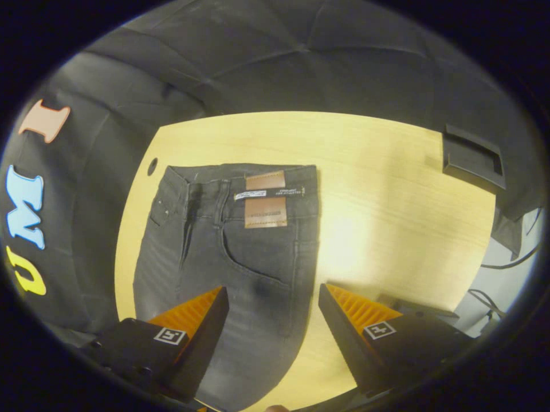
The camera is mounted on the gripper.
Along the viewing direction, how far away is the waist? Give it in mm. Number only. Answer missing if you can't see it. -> 223
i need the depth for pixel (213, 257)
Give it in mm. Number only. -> 207
